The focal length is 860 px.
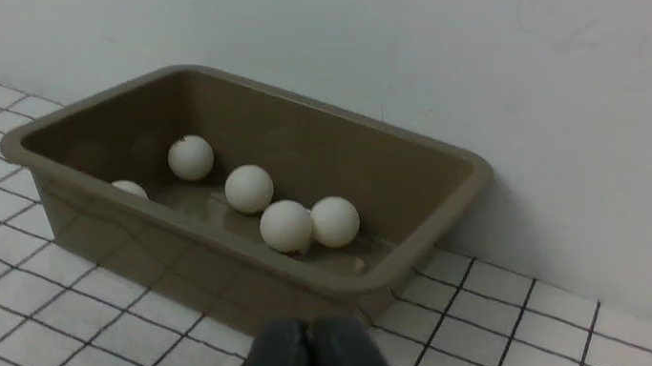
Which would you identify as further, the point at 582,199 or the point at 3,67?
the point at 3,67

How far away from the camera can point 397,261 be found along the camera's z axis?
1.687 ft

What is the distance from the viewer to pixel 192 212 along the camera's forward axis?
70.9 cm

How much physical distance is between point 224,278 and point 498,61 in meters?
0.254

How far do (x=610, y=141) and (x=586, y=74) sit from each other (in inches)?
1.98

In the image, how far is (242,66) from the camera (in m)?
0.740

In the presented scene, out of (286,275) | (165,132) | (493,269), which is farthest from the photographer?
(165,132)

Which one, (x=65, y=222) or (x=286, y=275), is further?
(x=65, y=222)

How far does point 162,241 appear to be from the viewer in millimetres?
556

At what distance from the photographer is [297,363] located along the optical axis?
10.0 centimetres

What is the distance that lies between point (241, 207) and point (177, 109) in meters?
0.116

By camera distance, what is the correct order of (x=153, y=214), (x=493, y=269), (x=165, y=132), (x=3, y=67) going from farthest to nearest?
(x=3, y=67)
(x=165, y=132)
(x=493, y=269)
(x=153, y=214)

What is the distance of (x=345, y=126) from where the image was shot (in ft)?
2.260

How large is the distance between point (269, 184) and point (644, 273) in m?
0.291

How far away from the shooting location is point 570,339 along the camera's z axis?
61.8cm

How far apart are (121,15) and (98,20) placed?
0.096 feet

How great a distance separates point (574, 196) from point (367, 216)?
161mm

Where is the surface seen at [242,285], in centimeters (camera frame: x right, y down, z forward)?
(-5.2, 6.4, 54.3)

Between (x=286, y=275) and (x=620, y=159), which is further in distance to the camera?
(x=620, y=159)

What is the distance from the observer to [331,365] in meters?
0.100

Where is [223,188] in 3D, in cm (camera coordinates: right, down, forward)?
(-8.9, 0.5, 74.9)

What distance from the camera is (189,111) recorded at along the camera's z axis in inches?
29.47

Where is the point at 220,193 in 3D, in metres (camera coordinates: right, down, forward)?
(-0.090, 0.009, 0.740)
